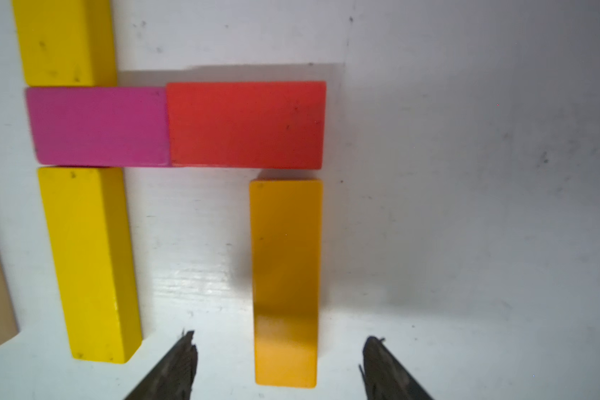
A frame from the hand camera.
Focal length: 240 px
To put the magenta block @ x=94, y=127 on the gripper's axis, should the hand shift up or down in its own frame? Shift up.
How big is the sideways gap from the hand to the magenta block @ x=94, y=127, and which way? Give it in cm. For the magenta block @ x=94, y=127: 7.8 centimetres left.
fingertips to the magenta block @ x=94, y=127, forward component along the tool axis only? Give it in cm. 4.1 centimetres more.
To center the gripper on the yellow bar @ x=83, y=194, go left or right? Should be left.
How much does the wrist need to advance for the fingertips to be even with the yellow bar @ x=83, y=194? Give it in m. Still 0.036 metres.
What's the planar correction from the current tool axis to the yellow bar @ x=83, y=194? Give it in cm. Move the gripper 8.9 centimetres left and 4.8 centimetres up.
